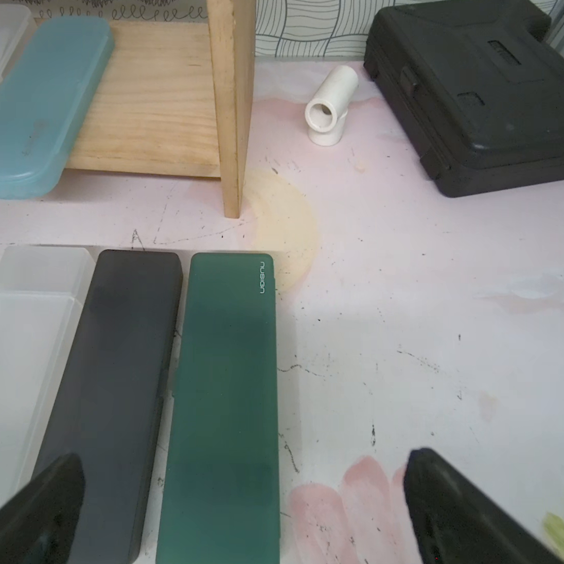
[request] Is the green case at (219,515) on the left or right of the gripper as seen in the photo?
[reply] left
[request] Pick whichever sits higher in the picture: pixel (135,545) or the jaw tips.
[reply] the jaw tips
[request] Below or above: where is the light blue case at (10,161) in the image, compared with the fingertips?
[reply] above
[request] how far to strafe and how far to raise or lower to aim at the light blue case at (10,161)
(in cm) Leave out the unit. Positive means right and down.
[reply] -17.4, -4.2
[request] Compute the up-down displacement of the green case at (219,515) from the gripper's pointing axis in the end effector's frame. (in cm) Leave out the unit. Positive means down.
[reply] 11.6
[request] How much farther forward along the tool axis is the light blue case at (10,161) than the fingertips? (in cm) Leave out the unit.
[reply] 20.2
